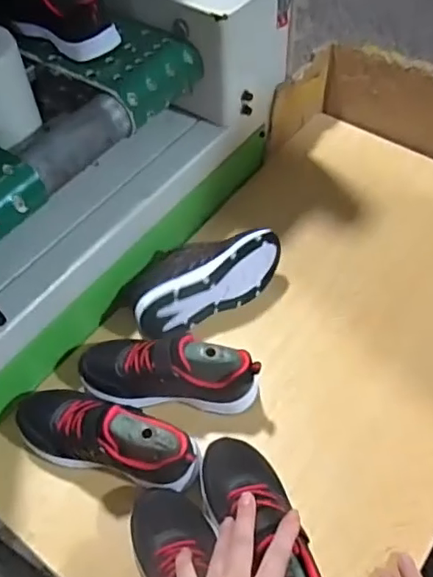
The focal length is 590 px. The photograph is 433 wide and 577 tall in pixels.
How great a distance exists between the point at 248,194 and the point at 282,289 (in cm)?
20.3

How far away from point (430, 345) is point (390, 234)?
18.4cm

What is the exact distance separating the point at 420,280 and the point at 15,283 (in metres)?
0.55

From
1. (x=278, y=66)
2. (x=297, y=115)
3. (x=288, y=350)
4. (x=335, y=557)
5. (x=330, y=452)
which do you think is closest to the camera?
(x=335, y=557)

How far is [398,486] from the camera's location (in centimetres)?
66.1

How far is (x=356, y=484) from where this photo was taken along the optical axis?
66.4 centimetres

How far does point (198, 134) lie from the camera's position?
2.693 feet

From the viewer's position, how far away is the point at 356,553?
0.63 metres

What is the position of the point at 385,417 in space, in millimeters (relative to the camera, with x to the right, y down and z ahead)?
(205, 156, 721)

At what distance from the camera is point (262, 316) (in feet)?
2.61

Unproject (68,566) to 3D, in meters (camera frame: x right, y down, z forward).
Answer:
(-0.154, 0.288, 0.610)

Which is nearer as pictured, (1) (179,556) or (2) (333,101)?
(1) (179,556)

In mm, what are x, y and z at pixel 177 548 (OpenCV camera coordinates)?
(-37, 246, 558)

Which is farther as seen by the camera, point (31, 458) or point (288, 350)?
point (288, 350)

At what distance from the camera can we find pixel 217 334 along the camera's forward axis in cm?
77.6

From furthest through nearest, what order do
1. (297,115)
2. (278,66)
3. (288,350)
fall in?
(297,115) > (278,66) > (288,350)

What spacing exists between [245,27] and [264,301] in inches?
13.99

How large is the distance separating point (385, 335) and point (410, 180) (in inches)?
11.13

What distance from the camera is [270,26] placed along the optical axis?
0.79 m

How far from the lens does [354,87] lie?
0.97 meters

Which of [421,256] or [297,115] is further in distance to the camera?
[297,115]

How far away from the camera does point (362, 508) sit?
65.1 centimetres

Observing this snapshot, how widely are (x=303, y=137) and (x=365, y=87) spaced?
0.416 feet
